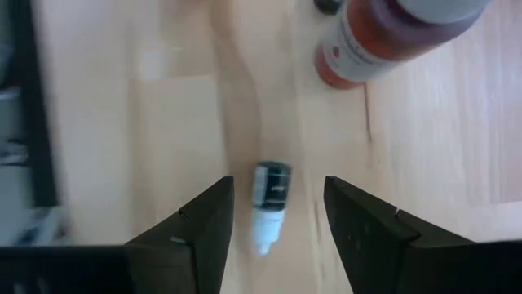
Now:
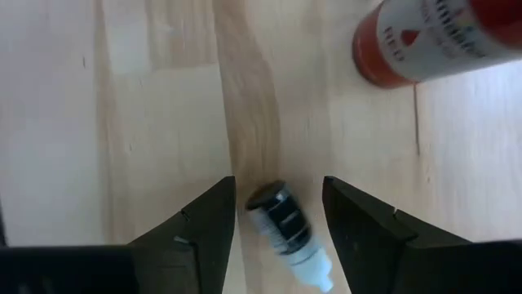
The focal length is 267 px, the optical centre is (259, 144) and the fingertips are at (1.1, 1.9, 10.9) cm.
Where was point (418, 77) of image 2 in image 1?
[355, 79]
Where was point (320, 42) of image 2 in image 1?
[290, 56]
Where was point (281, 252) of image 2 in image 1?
[259, 205]
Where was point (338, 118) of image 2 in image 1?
[305, 113]
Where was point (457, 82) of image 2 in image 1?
[398, 80]
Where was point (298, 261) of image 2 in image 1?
[272, 219]
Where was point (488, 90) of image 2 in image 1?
[425, 84]
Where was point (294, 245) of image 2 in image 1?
[273, 206]
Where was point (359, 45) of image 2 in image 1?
[317, 57]
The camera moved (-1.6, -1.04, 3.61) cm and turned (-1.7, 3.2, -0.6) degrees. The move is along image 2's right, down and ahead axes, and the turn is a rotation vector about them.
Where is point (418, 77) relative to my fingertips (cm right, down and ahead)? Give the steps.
Same point in image 1: (355, 79)
Lens distortion: small
With the camera's turn undone = (355, 79) rotated by (1.7, -3.2, 0.6) degrees = (340, 73)
Shift in x = 340 − 418 = -78 px
Pixels from centre = 340 − 259 = 81 px
Depth = (focal length × move right − pixels from centre × move ahead) / shift = (267 × (-1.6) − 81 × 3.61) / (-78) = (-427.2 − 292.41) / (-78) = -719.61 / (-78) = 9.2 cm
Right of the camera = (x − centre x) × depth / focal length = (418 − 259) × 9.2 / 267 = 5.5 cm
Down from the camera = (y − centre y) × depth / focal length = (77 − 144) × 9.2 / 267 = -2.3 cm
From the fingertips = (right, down, depth) − fingertips = (5.5, -2.3, 9.2) − (1.1, 1.9, 10.9) = (4.4, -4.2, -1.7) cm
Between the fingers? no
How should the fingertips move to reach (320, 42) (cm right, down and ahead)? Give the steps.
Same point in image 1: (290, 56)
Lens distortion: small
With the camera's turn undone = (290, 56) rotated by (1.7, -3.2, 0.6) degrees = (276, 48)
Shift in x = 276 − 320 = -44 px
Pixels from centre = 276 − 259 = 17 px
Depth = (focal length × move right − pixels from centre × move ahead) / shift = (267 × (-1.6) − 17 × 3.61) / (-44) = (-427.2 − 61.37) / (-44) = -488.57 / (-44) = 11.1 cm
Right of the camera = (x − centre x) × depth / focal length = (320 − 259) × 11.1 / 267 = 2.5 cm
Down from the camera = (y − centre y) × depth / focal length = (42 − 144) × 11.1 / 267 = -4.2 cm
From the fingertips = (right, down, depth) − fingertips = (2.5, -4.2, 11.1) − (1.1, 1.9, 10.9) = (1.4, -6.1, 0.2) cm
Between the fingers? no
